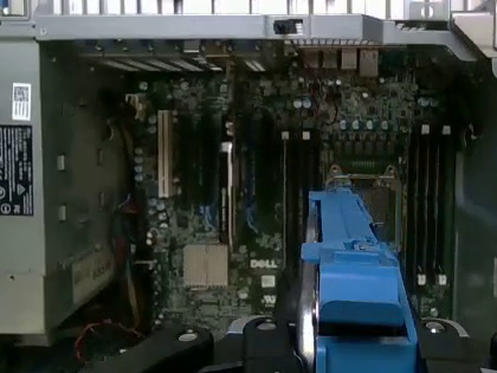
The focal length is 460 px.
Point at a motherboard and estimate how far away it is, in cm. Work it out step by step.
Pixel: (369, 109)
Edge pixels: (138, 201), (450, 178)
Apparent span = sqrt((450 - 138)^2 + (201 - 178)^2) = 313 px
True span ≈ 31.5 cm
Distance = focal length * true span / apparent span = 460 * 31.5 / 313 = 46.3 cm
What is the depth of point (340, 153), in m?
0.462
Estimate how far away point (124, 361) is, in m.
0.087
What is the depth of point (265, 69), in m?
0.438
